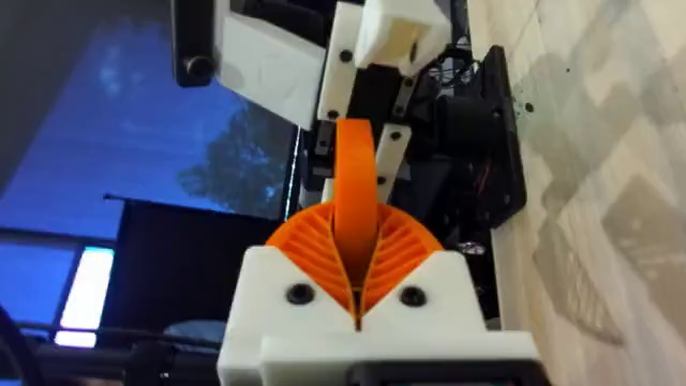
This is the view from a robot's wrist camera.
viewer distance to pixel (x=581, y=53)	303 mm.
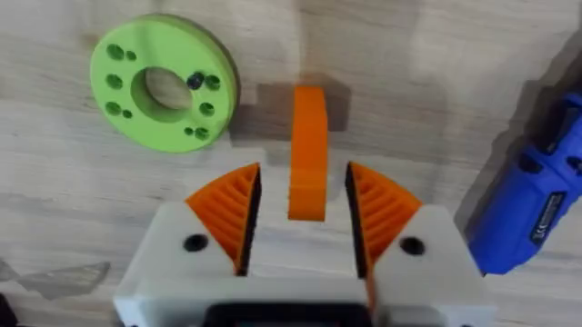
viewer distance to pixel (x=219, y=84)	213 mm.
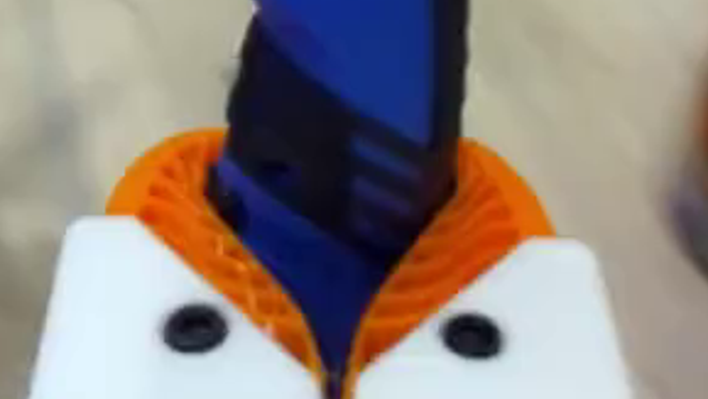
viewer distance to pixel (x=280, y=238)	173 mm.
